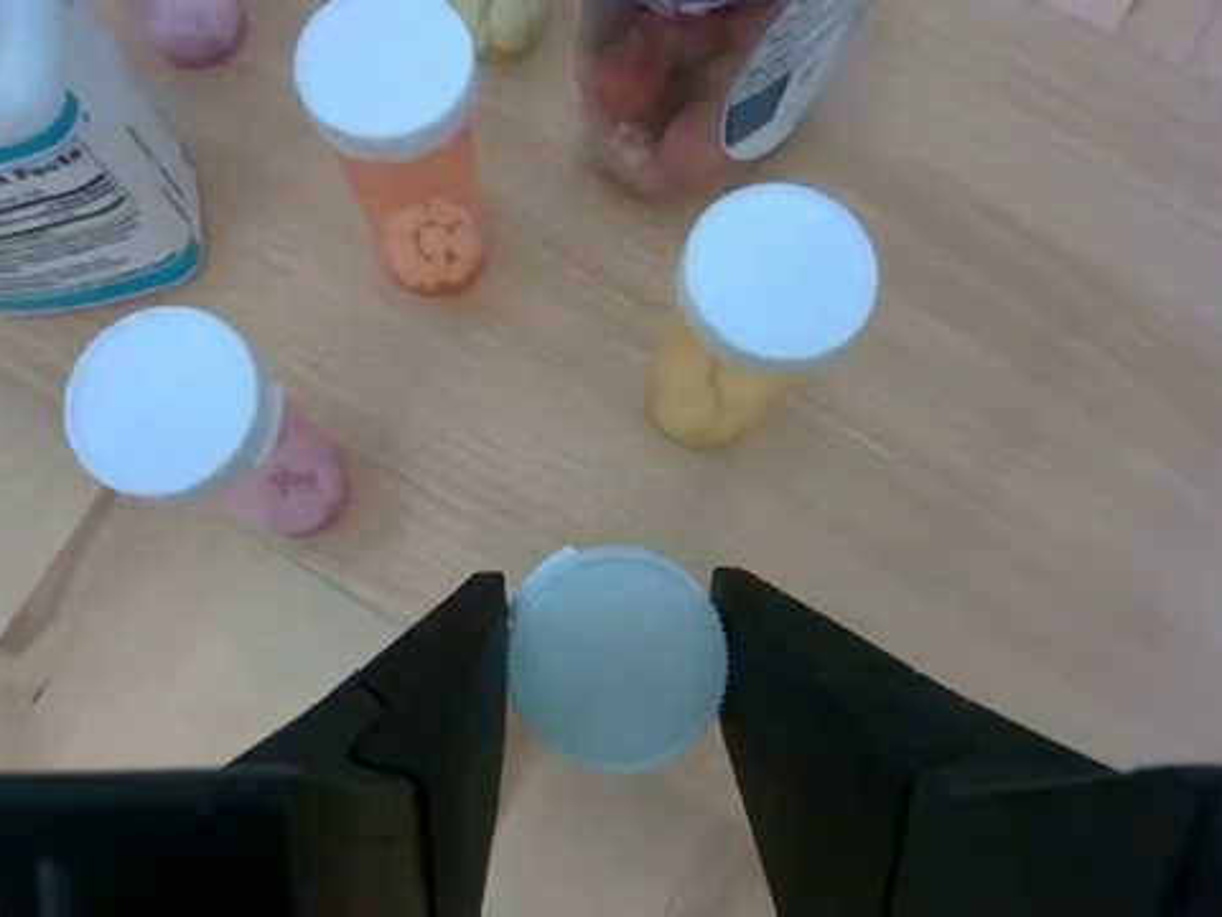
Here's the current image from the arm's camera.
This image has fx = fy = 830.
Input: Sweeping your gaze from the left side of the picture, which of the pink vial @ (184, 429) or the yellow vial @ (780, 263) would you notice earlier?
Output: the pink vial
Input: Starting at the yellow vial @ (780, 263) in the picture, which direction, right or left, leads horizontally to the pink vial @ (184, 429)?
Output: left
